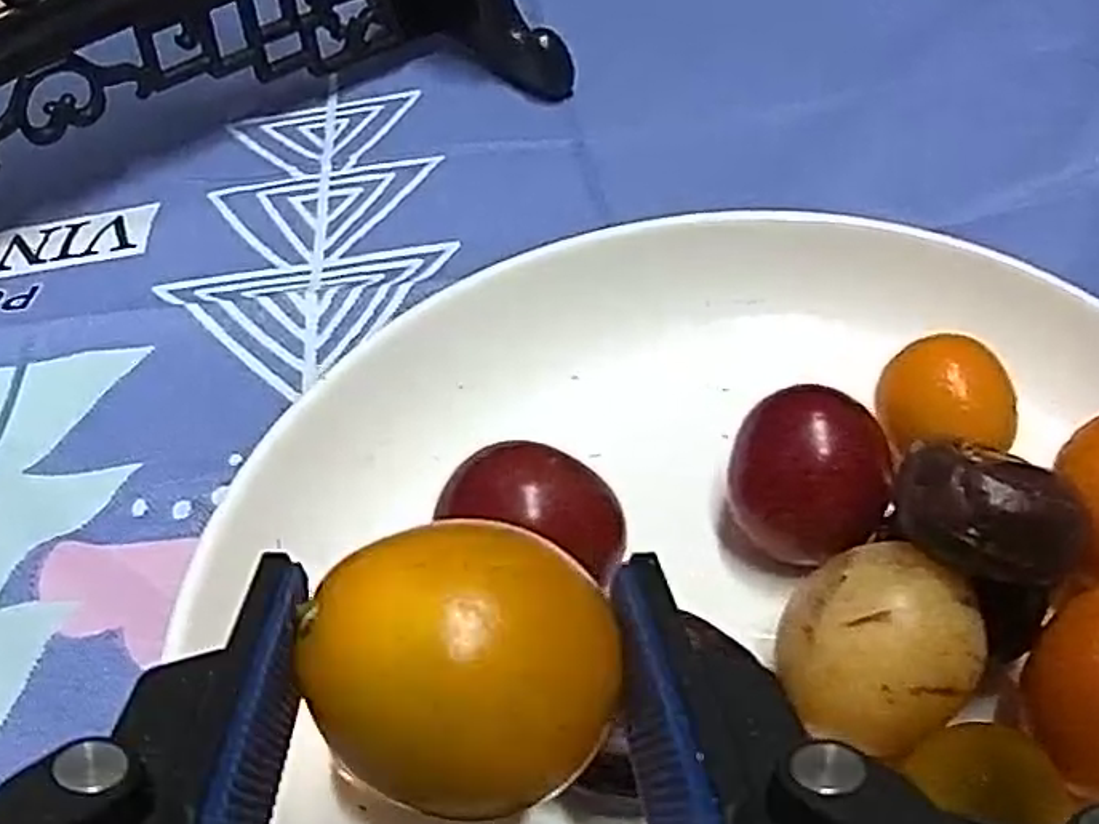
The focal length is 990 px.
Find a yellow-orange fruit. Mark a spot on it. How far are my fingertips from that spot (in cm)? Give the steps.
Where the fingertips would meet: pixel (453, 596), depth ≈ 13.1 cm
Yellow-orange fruit: pixel (463, 666), depth ≈ 9.9 cm
Forward = object depth - fingertip depth = 9.9 - 13.1 = -3.2 cm
Right of the fingertips ≈ 0.1 cm
Down from the fingertips ≈ -0.1 cm
Total distance = √(forward² + right² + down²) = √((-3.2)² + 0.1² + (-0.1)²) = 3.2 cm
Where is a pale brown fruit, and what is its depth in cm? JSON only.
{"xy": [882, 650], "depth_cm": 15.3}
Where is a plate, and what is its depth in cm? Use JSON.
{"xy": [471, 314], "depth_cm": 25.1}
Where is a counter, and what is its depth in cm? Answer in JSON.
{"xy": [791, 90], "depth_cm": 38.3}
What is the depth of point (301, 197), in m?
0.370
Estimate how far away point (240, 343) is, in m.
0.307
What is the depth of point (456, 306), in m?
0.250
